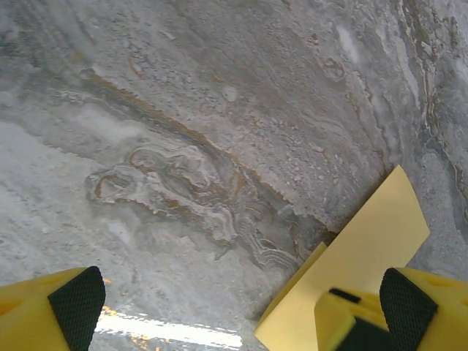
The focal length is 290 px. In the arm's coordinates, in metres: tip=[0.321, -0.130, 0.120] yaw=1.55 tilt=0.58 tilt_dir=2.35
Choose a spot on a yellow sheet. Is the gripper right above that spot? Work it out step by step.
Yellow sheet: at (385, 233)
Where the gripper would land: (175, 222)
Offset right in the picture ≈ 0.190 m
Offset up in the picture ≈ -0.026 m
Picture right, in the arm's axes = (cos(yaw), sin(yaw)) = (cos(1.55), sin(1.55)) = (0.021, 1.000)
Picture up, in the arm's axes = (-sin(yaw), cos(yaw)) = (-1.000, 0.021)
Move = offset right × picture right + offset up × picture up = 0.190 × (0.021, 1.000) + (-0.026) × (-1.000, 0.021) = (0.030, 0.189) m
New position = tip + move = (0.321, -0.130) + (0.030, 0.189) = (0.351, 0.059) m
Length of the move = √(0.030² + 0.189²) = 0.191 m
Lined up (within 0.02 m)? 0.191 ≥ 0.02, so no
